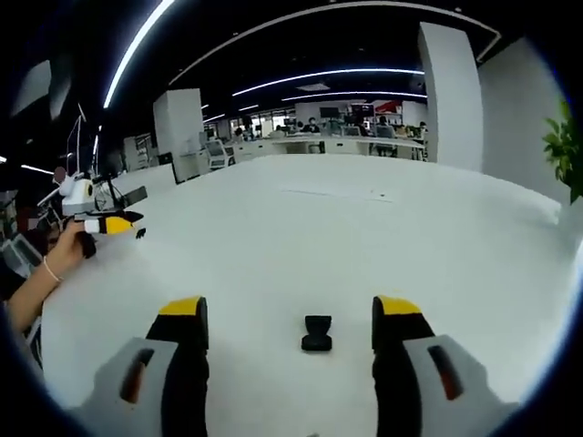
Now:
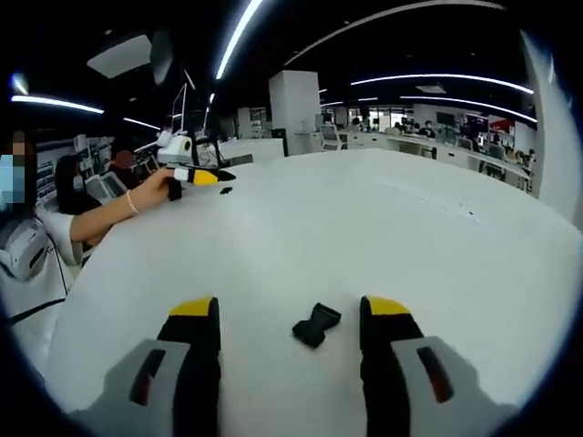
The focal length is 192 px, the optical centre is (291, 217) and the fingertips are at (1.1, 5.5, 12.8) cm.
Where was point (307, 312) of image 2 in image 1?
[301, 328]
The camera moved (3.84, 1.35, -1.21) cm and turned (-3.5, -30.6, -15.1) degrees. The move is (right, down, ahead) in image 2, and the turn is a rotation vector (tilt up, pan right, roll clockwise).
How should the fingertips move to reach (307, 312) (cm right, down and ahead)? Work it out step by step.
Match in image 1: (301, 328)
Lens distortion: noticeable, but triangulation still works here
Corrected for the turn = (301, 328) rotated by (3.5, 30.6, 15.1) degrees = (380, 340)
Parallax in x = 380 − 307 = 73 px
Pixels from centre = 380 − 291 = 89 px
Depth = (focal length × move right − pixels from centre × move ahead) / parallax = (192 × 3.84 − 89 × (-1.21)) / 73 = (737.28 − (-107.69)) / 73 = 844.97 / 73 = 11.6 cm
Right of the camera ≈ 1.1 cm
Down from the camera ≈ 6.3 cm
From the fingertips = (right, down, depth) − fingertips = (1.1, 6.3, 11.6) − (1.1, 5.5, 12.8) = (0.0, 0.8, -1.2) cm
Between the fingers? yes
